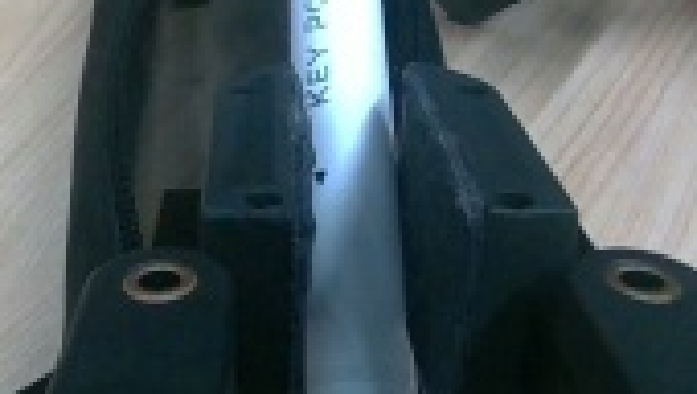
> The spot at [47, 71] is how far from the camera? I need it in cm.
About 24.7 cm from the camera.
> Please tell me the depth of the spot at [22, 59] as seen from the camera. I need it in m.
Close to 0.248 m.
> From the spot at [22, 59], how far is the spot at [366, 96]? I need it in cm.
16.6 cm or so.
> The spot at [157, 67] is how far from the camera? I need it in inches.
Approximately 9.9 in.
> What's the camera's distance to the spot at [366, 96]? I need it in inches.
I'd say 4.6 in.
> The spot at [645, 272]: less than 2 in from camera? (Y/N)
N
